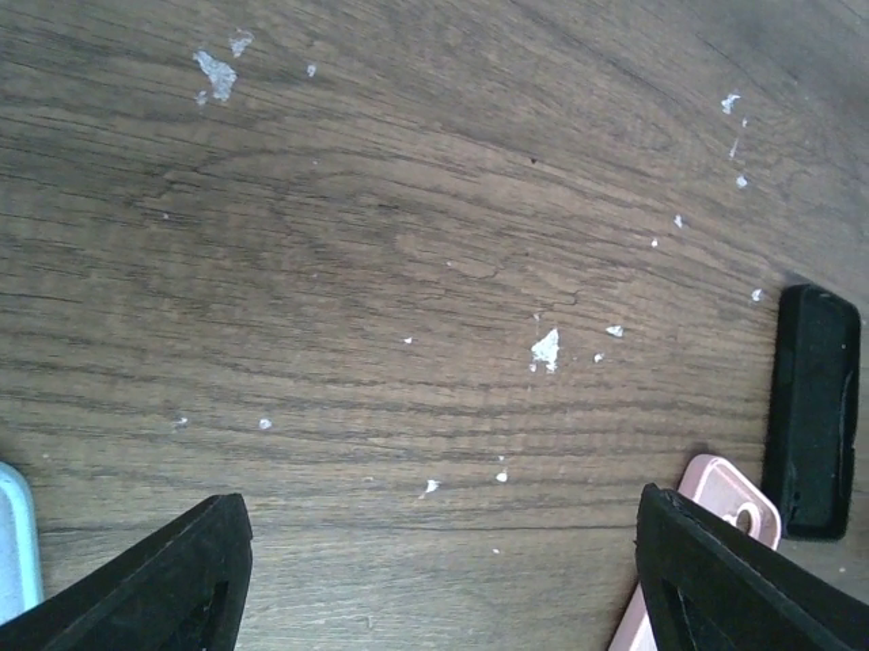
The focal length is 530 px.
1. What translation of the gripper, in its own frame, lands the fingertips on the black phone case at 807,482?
22.3 cm to the right; 14.8 cm down; 18.1 cm forward
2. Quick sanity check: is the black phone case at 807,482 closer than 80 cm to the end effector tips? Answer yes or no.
yes
